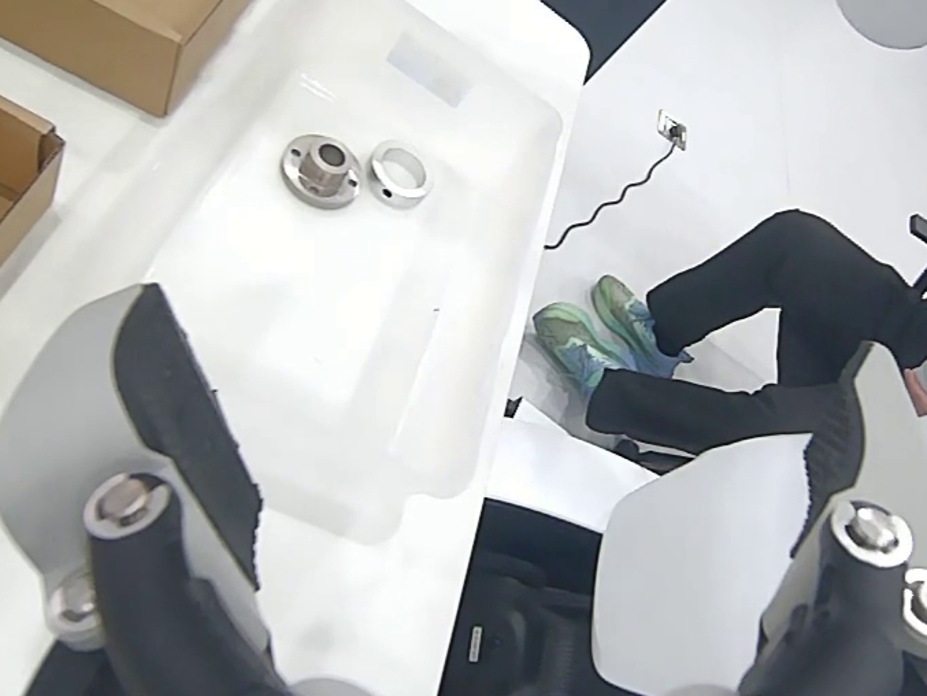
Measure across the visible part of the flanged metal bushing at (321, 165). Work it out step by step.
Actual size ~ 5.0 cm
Opposite edges: (321, 136), (321, 208)
Size in pixels = 208 - 136 = 72 px
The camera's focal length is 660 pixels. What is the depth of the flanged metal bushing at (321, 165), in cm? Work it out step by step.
Depth = focal length * actual size / size in pixels = 660 * 5.0 / 72 = 45.8 cm
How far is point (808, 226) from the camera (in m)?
1.243
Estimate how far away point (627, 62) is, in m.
2.220
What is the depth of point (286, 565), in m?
0.346
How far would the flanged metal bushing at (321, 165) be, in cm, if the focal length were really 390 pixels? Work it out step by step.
Depth = focal length * actual size / size in pixels = 390 * 5.0 / 72 = 27.1 cm
